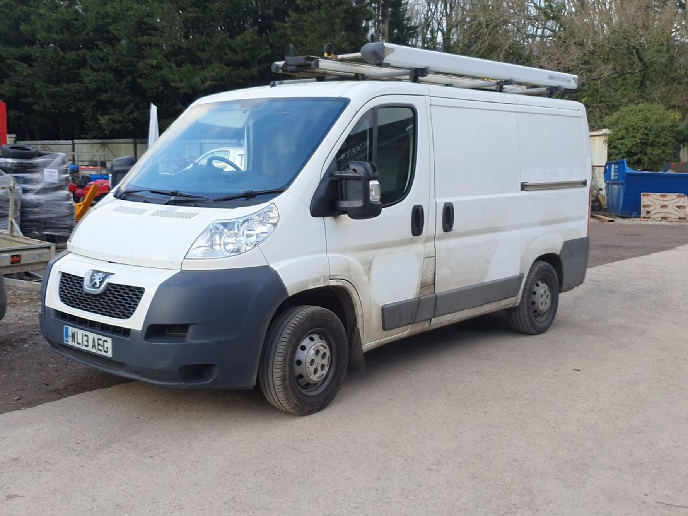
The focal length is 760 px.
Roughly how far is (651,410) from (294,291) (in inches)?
104

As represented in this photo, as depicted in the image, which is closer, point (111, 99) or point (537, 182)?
point (537, 182)

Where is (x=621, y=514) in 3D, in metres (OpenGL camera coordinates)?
(1.37, -1.26, -3.74)

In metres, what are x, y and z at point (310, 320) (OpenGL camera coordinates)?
(-0.21, -0.40, -4.78)

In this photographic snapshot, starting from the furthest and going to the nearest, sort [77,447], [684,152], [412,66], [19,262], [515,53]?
[515,53] → [684,152] → [19,262] → [412,66] → [77,447]

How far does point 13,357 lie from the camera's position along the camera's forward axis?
606cm

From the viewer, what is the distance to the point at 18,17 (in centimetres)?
3579

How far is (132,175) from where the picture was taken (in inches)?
220

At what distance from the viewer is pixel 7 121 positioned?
36.6 m

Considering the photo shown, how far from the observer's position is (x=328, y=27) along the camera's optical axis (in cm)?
2946

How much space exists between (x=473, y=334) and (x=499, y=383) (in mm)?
1565

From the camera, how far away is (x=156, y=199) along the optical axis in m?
5.06

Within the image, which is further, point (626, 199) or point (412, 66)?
point (626, 199)

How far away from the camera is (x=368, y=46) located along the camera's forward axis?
5488 mm

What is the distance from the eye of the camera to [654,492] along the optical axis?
3.98m

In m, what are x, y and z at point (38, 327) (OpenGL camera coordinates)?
(-2.85, -0.65, -7.05)

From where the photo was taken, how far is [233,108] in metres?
5.62

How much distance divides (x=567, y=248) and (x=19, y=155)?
8262 millimetres

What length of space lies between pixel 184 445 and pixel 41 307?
1428 millimetres

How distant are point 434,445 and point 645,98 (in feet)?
87.6

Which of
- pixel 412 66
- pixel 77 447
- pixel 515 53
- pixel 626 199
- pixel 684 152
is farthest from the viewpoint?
pixel 515 53

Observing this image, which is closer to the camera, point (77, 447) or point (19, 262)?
point (77, 447)

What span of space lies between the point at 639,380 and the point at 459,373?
4.56ft
